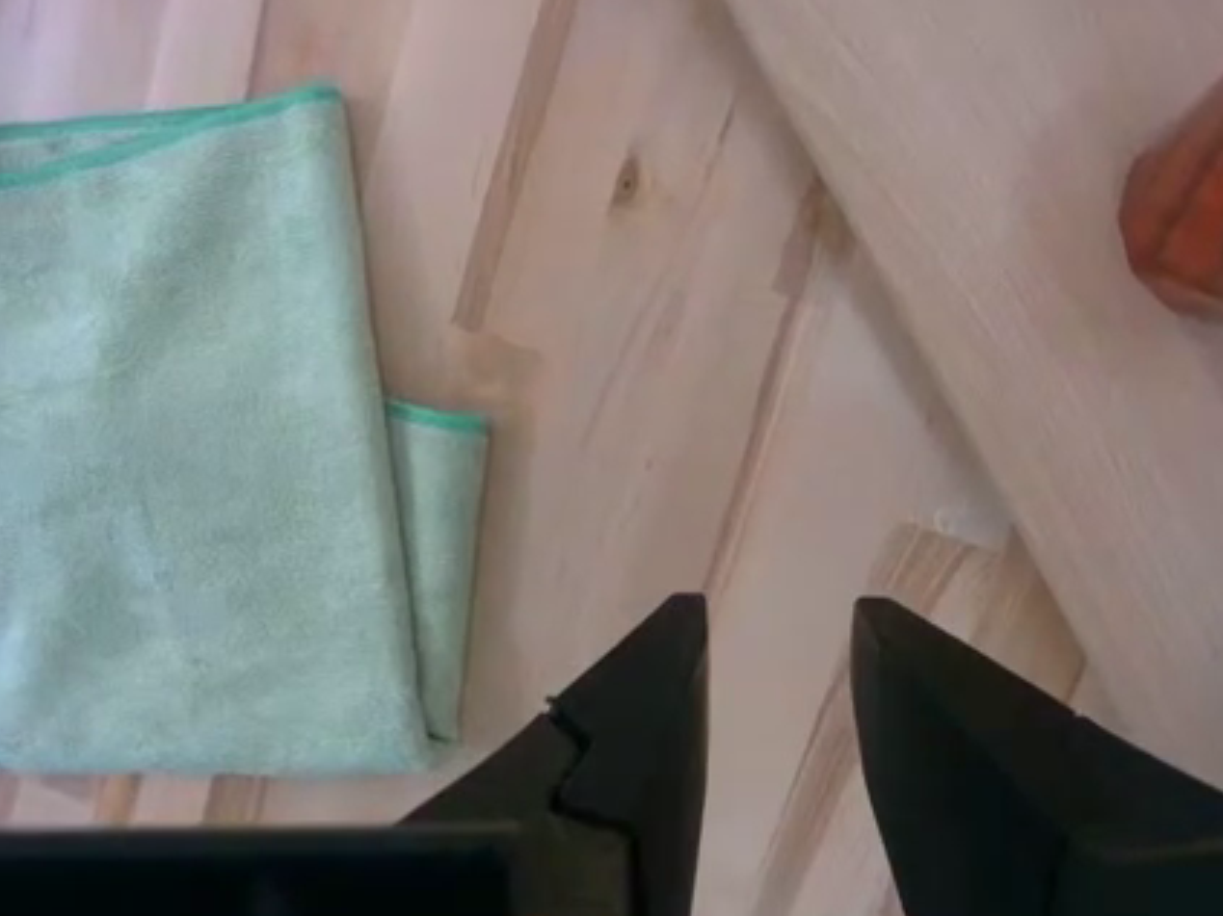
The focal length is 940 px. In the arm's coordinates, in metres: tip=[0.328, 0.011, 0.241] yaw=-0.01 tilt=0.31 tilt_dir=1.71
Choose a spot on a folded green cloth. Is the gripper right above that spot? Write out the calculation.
Folded green cloth: pixel (169, 437)
Spot straight below the gripper: (756, 496)
Gap right in the picture ≈ -0.215 m
Gap up in the picture ≈ 0.022 m
Picture right, in the arm's axes = (cos(yaw), sin(yaw)) = (cos(-0.01), sin(-0.01)) = (1.000, -0.010)
Picture up, in the arm's axes = (-sin(yaw), cos(yaw)) = (0.010, 1.000)
Move = gap right × picture right + gap up × picture up = -0.215 × (1.000, -0.010) + 0.022 × (0.010, 1.000) = (-0.215, 0.024) m
Goal = tip + move = (0.328, 0.011) + (-0.215, 0.024) = (0.113, 0.035) m
Length of the move = √((-0.215)² + 0.024²) = 0.216 m
Lined up (within 0.02 m)? 0.216 ≥ 0.02, so no
